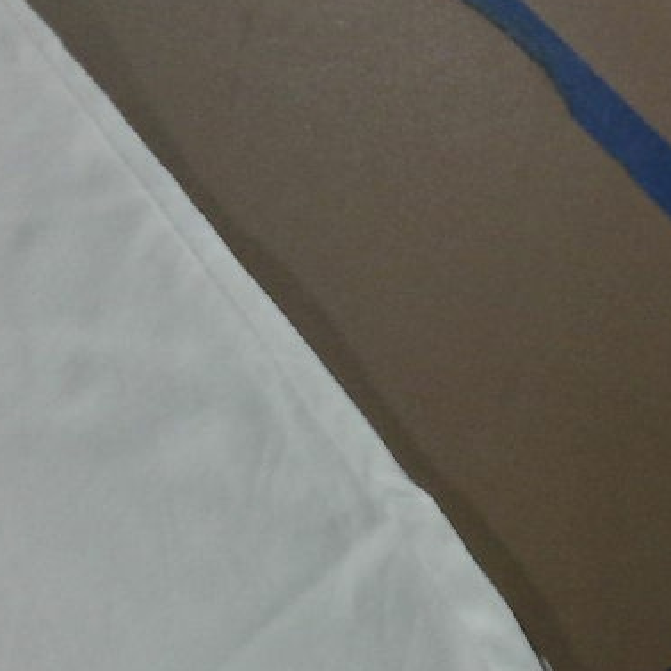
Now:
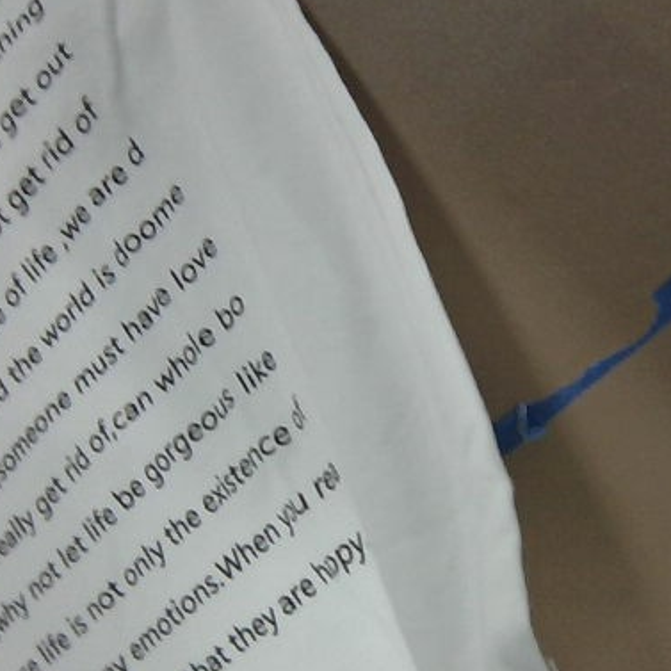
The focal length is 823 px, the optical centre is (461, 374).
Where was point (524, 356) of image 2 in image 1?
out of view
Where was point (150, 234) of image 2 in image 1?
out of view
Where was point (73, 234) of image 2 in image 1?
out of view
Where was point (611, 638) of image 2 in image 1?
out of view
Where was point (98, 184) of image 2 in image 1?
out of view
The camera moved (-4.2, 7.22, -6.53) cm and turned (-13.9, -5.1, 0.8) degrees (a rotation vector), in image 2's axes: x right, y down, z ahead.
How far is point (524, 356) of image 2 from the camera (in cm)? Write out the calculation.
Match in image 1: out of view, so can't triangulate
Depth by eye: about 25.2 cm
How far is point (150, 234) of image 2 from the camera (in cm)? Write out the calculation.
Match in image 1: out of view, so can't triangulate
Depth by eye: about 25.4 cm
